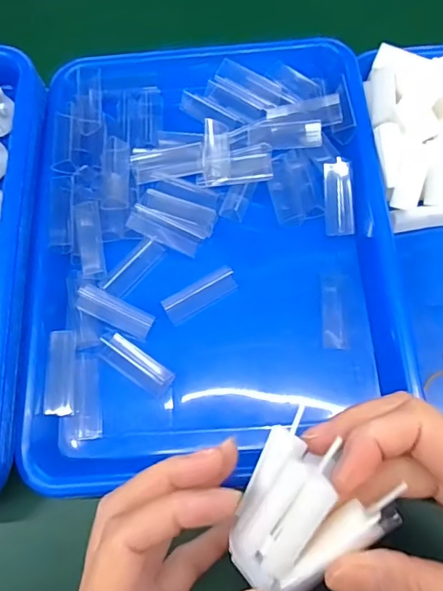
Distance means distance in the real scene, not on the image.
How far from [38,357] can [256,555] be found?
0.19m

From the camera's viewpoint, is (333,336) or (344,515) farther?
(333,336)

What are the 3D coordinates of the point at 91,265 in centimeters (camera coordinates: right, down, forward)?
(-9.2, -2.1, 34.0)

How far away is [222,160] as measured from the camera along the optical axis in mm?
359

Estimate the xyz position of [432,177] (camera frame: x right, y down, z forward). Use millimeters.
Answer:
(149, -83, 338)

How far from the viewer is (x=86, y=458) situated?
0.30 meters

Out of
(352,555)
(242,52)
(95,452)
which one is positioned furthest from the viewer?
(242,52)

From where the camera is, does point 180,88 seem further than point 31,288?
Yes

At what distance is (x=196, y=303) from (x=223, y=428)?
88mm

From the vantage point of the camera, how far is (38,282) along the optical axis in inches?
13.04

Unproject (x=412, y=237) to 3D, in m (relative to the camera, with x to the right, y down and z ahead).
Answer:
(0.140, -0.043, 0.351)

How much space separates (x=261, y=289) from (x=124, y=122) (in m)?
0.18

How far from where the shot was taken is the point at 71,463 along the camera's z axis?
0.985 feet

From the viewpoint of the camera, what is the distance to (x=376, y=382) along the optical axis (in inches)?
12.58

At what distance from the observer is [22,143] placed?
34.5 cm

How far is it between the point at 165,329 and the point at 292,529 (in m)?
0.17

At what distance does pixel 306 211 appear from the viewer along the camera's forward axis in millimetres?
350

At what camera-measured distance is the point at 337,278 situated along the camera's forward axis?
0.34m

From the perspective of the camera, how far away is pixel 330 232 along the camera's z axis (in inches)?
13.83

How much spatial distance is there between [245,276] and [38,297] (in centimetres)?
14.5

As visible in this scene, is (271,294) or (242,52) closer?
(271,294)

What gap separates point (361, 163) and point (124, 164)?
0.18 meters

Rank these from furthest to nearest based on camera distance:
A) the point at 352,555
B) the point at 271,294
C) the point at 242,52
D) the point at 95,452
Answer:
the point at 242,52 → the point at 271,294 → the point at 95,452 → the point at 352,555
